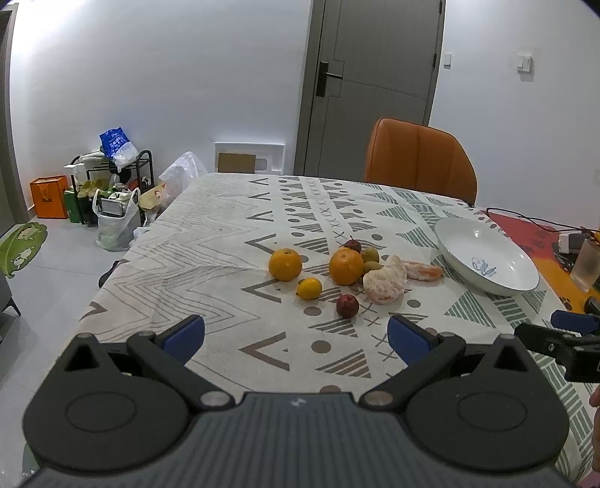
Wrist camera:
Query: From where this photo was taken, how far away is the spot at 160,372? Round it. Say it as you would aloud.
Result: seven centimetres
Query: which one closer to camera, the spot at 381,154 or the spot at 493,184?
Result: the spot at 381,154
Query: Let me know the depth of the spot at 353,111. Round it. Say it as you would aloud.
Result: one hundred sixty-five centimetres
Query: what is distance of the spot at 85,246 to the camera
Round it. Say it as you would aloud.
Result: one hundred forty-nine centimetres
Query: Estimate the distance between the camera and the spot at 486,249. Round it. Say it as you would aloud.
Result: forty-four centimetres
